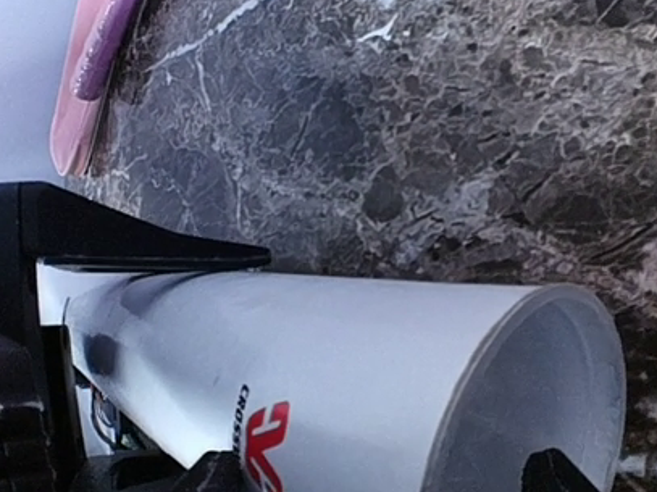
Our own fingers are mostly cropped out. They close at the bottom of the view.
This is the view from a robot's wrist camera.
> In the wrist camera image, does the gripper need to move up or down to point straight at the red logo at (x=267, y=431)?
Up
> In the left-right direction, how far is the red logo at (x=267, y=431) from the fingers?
Left by 2.0 cm
